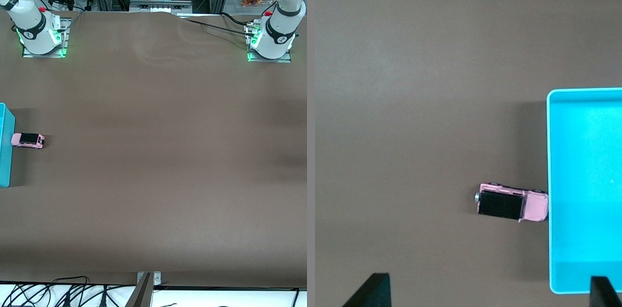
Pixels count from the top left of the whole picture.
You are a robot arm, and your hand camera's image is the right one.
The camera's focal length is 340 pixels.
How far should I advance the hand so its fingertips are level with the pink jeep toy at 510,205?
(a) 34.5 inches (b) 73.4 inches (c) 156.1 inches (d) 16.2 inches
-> (d) 16.2 inches
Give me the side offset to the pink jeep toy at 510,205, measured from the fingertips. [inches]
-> 0.2 inches right.
